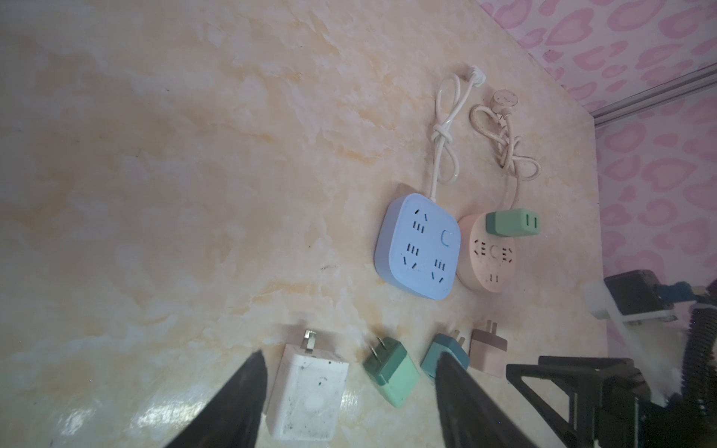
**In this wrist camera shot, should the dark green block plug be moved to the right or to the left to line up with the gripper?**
Left.

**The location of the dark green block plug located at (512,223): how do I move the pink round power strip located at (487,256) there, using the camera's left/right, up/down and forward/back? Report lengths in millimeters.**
17 millimetres to the right, then 41 millimetres up, then 24 millimetres back.

